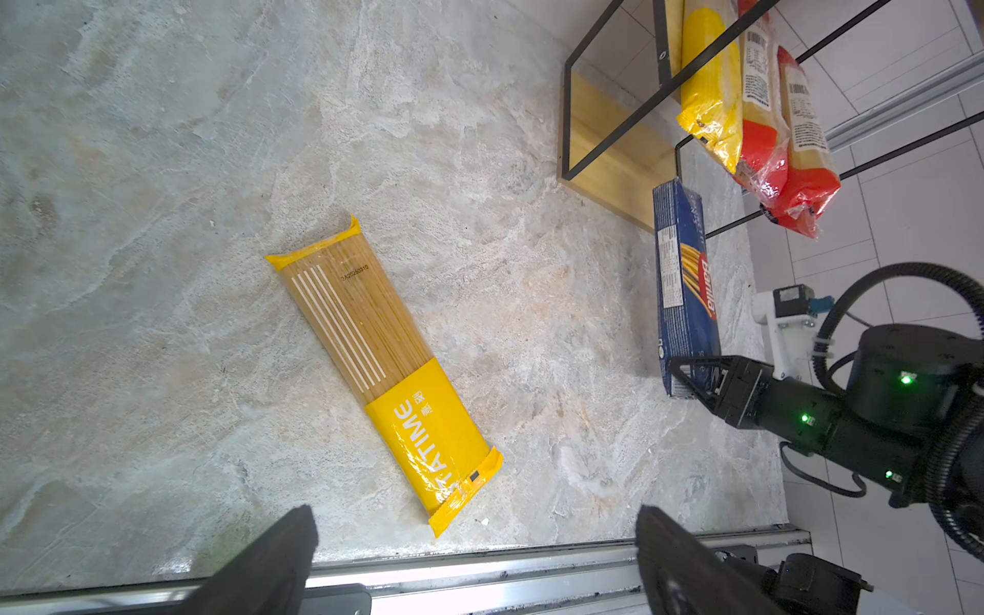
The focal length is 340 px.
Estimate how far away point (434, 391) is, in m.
0.323
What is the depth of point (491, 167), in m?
0.447
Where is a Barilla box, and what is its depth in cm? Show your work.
Location: (684, 282)
Edge pixels: (670, 180), (690, 355)
Span in pixels = sqrt((690 - 670)**2 + (355 - 180)**2) = 176 px
True span ~ 21.9 cm
Distance = focal length * true span / span in pixels = 340 * 21.9 / 176 = 42.3 cm
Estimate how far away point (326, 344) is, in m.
0.297
